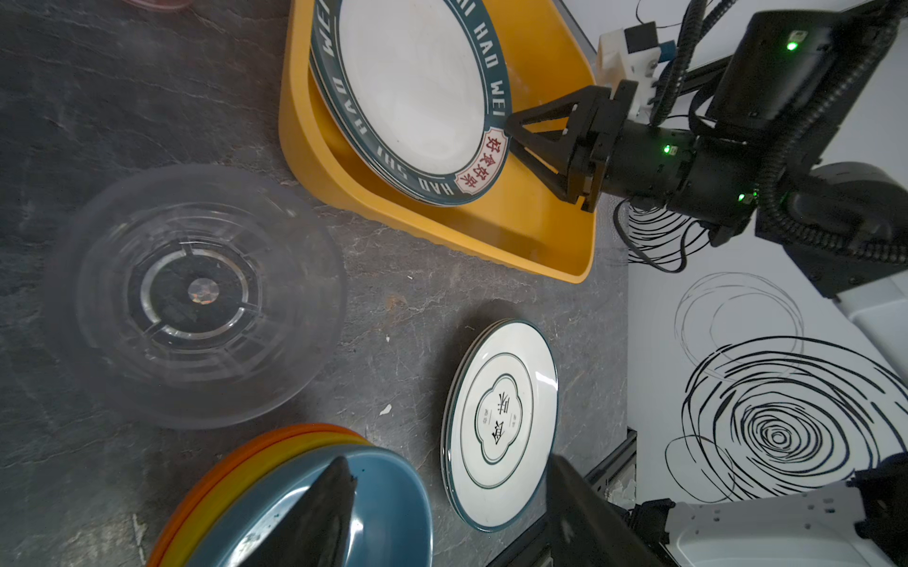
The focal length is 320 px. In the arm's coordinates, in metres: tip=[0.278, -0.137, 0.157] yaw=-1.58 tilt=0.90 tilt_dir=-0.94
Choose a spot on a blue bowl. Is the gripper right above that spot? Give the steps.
Blue bowl: pixel (392, 512)
Spot straight below the gripper: (276, 379)
Gap right in the image ≈ 0.038 m
Gap up in the image ≈ -0.064 m
Image right, in the arm's axes = (cos(yaw), sin(yaw)) = (cos(-1.58), sin(-1.58)) = (-0.009, -1.000)
Image up, in the arm's axes = (-sin(yaw), cos(yaw)) = (1.000, -0.009)
Move = gap right * image right + gap up * image up = 0.038 * (-0.009, -1.000) + (-0.064) * (1.000, -0.009) = (-0.064, -0.037) m
Goal = tip + move = (0.278, -0.137) + (-0.064, -0.037) = (0.214, -0.174) m
Length of the move = sqrt((-0.064)^2 + (-0.037)^2) = 0.074 m
Lined up (within 0.02 m)? 0.074 >= 0.02, so no
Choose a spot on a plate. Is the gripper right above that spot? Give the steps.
Plate: pixel (408, 62)
Spot straight below the gripper: (276, 379)
Gap right in the image ≈ 0.082 m
Gap up in the image ≈ 0.217 m
Image right, in the arm's axes = (cos(yaw), sin(yaw)) = (cos(-1.58), sin(-1.58)) = (-0.009, -1.000)
Image up, in the arm's axes = (-sin(yaw), cos(yaw)) = (1.000, -0.009)
Move = gap right * image right + gap up * image up = 0.082 * (-0.009, -1.000) + 0.217 * (1.000, -0.009) = (0.216, -0.084) m
Goal = tip + move = (0.278, -0.137) + (0.216, -0.084) = (0.494, -0.221) m
Length of the move = sqrt(0.216^2 + (-0.084)^2) = 0.232 m
Lined up (within 0.02 m)? 0.232 >= 0.02, so no
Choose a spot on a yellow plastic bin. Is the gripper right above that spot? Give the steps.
Yellow plastic bin: pixel (534, 233)
Spot straight below the gripper: (276, 379)
Gap right in the image ≈ 0.306 m
Gap up in the image ≈ 0.125 m
Image right, in the arm's axes = (cos(yaw), sin(yaw)) = (cos(-1.58), sin(-1.58)) = (-0.009, -1.000)
Image up, in the arm's axes = (-sin(yaw), cos(yaw)) = (1.000, -0.009)
Move = gap right * image right + gap up * image up = 0.306 * (-0.009, -1.000) + 0.125 * (1.000, -0.009) = (0.122, -0.307) m
Goal = tip + move = (0.278, -0.137) + (0.122, -0.307) = (0.400, -0.444) m
Length of the move = sqrt(0.122^2 + (-0.307)^2) = 0.330 m
Lined up (within 0.02 m)? 0.330 >= 0.02, so no
